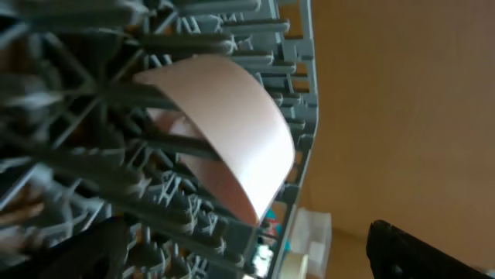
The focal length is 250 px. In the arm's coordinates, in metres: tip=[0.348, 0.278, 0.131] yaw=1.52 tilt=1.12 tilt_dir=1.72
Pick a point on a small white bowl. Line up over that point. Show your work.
Small white bowl: pixel (232, 144)
Going straight down, the gripper lands at: (55, 168)
Error right in the picture ~ 0.031 m
Error up in the picture ~ 0.022 m
Picture right, in the arm's axes = (cos(yaw), sin(yaw)) = (cos(1.52), sin(1.52)) = (0.051, 0.999)
Picture up, in the arm's axes = (-sin(yaw), cos(yaw)) = (-0.999, 0.051)
Move = error right * picture right + error up * picture up = 0.031 * (0.051, 0.999) + 0.022 * (-0.999, 0.051) = (-0.020, 0.032) m
Goal = tip + move = (0.348, 0.278) + (-0.020, 0.032) = (0.328, 0.310) m
Distance to move = sqrt((-0.020)**2 + 0.032**2) = 0.038 m
Lined up already (within 0.02 m)? 0.038 >= 0.02, so no
